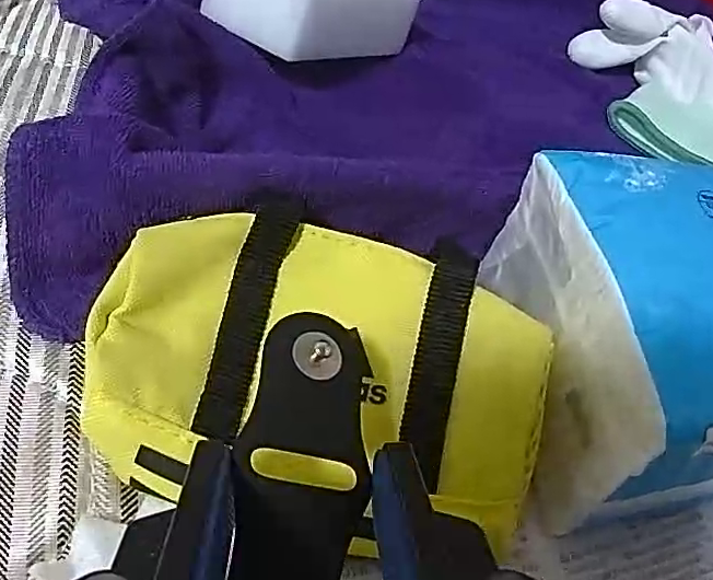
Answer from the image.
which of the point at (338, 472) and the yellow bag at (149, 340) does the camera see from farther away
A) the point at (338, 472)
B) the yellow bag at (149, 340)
B
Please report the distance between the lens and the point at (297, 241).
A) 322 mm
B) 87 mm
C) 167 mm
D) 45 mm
C
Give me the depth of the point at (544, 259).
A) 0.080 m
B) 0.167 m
B
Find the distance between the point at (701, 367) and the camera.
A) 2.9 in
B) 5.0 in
B
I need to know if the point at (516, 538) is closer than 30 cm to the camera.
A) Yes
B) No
A
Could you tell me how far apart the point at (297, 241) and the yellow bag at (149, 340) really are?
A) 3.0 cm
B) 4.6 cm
B
